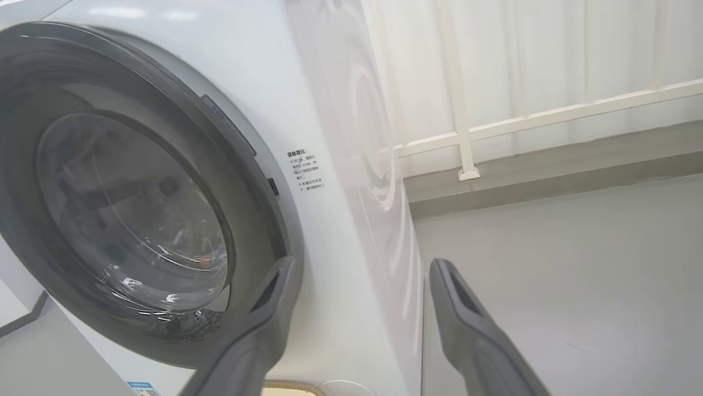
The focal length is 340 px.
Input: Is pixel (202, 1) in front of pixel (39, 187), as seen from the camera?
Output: Yes
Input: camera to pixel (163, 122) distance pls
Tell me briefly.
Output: I'd say 34.5 cm.
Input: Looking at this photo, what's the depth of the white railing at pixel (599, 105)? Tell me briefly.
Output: It's 113.2 cm away.
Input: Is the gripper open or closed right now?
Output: It's open
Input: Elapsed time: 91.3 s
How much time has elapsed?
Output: 91.3 s
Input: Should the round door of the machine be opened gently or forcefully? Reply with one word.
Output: Gently
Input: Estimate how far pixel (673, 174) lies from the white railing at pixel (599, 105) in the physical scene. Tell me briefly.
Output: Around 31.4 cm.
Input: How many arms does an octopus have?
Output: Eight arms
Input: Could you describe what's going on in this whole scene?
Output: A white front-loading washing machine with a round, dark-rimmed door stands on the left, tilted in the view. Two grey gripper fingers reach in from the bottom edge. To the right are a plain grey floor and a white railing in front of a pale backdrop.
